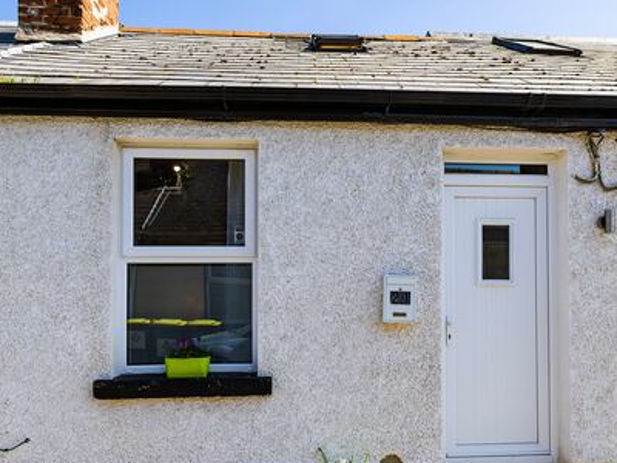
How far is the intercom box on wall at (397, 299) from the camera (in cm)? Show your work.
Opposite edges: (399, 275), (399, 324)
Actual size ≈ 37.6 cm
Size in the image = 324 − 275 = 49 px
Focal length ≈ 530 px
Distance from the camera = focal length × actual size / size in the image = 530 × 37.6 / 49 = 406.7 cm
